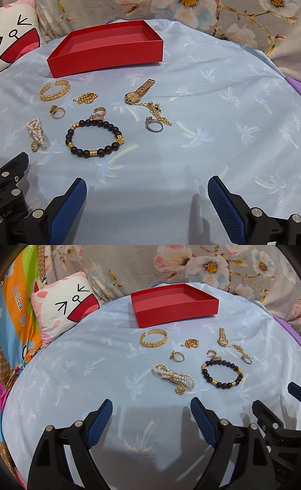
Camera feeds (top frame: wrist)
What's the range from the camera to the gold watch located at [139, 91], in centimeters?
25.0 centimeters.
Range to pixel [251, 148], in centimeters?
17.4 centimeters.
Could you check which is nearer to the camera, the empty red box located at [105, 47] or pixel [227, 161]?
Pixel [227, 161].
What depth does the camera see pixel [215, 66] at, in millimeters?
339 millimeters.
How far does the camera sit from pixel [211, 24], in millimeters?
457 millimeters.
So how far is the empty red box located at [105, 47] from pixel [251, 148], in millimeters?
297 millimeters.
